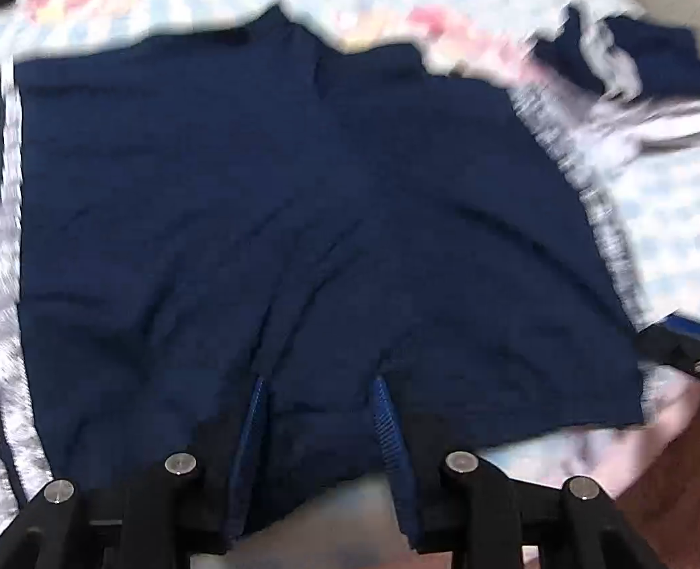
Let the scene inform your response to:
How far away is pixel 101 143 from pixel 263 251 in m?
0.089

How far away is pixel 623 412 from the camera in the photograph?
0.495 ft

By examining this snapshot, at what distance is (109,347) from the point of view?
0.112 metres

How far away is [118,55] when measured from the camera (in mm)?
173

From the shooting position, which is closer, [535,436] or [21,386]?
[21,386]

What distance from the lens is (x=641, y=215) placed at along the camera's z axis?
0.232m

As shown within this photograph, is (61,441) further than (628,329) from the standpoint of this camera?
No

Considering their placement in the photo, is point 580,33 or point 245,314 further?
point 580,33

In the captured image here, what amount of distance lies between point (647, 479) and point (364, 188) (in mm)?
202

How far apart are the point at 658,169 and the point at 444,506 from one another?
351mm

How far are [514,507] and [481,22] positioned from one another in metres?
0.448

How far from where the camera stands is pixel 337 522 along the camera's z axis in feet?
0.368

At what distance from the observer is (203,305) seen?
0.131m

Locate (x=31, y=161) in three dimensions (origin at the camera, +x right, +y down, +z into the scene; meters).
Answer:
(-0.136, -0.053, 0.134)

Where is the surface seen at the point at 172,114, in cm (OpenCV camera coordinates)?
(-8.0, -7.8, 16.6)

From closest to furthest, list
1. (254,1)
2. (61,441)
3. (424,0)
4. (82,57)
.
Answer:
(61,441), (82,57), (254,1), (424,0)

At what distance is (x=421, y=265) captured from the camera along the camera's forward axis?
0.158 m

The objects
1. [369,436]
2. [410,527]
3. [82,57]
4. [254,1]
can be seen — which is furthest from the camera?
[254,1]

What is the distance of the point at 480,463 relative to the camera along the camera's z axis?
7.6 cm

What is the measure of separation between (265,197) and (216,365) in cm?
7.0

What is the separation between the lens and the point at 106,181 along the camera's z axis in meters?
0.140

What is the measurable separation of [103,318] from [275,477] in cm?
7.3

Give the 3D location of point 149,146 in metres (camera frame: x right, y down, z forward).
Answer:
(-0.084, -0.059, 0.154)
